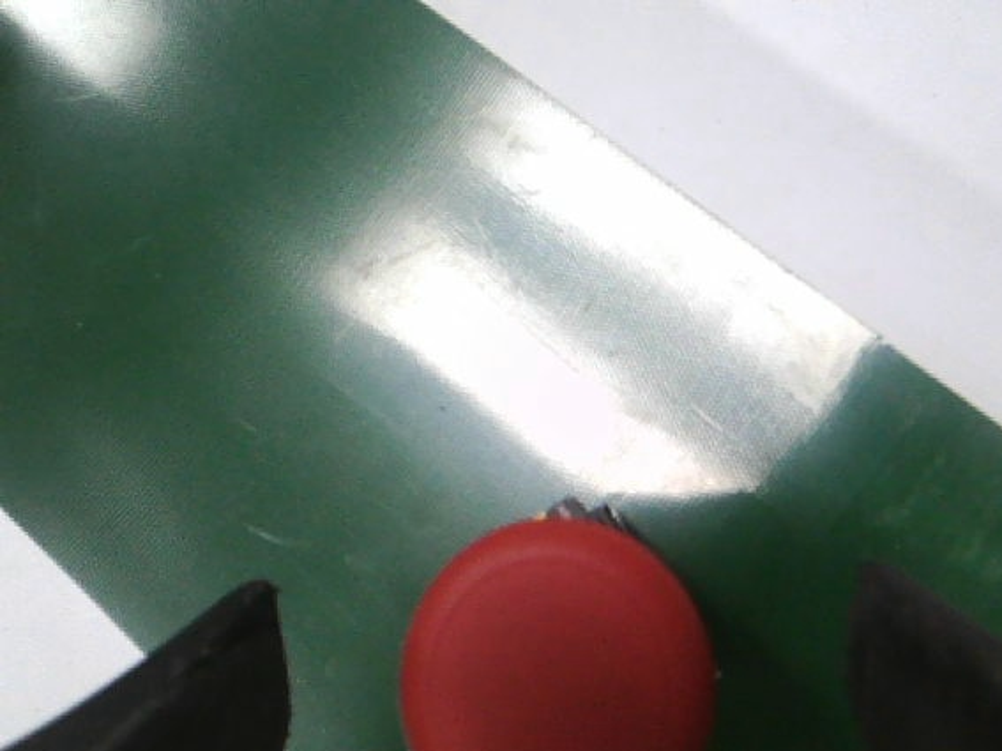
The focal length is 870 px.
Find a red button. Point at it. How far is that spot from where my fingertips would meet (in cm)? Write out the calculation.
Where the fingertips would meet: at (581, 642), depth ≈ 11.7 cm
Red button: at (559, 667), depth ≈ 12.0 cm
Forward = object depth − fingertip depth = 12.0 − 11.7 = 0.3 cm
Right of the fingertips ≈ -0.3 cm
Down from the fingertips ≈ 0.4 cm
Straight-line distance = √(forward² + right² + down²) = √(0.3² + (-0.3)² + 0.4²) = 0.6 cm
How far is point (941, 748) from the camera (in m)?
0.092
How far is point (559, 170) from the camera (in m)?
0.191
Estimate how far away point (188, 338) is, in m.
0.196
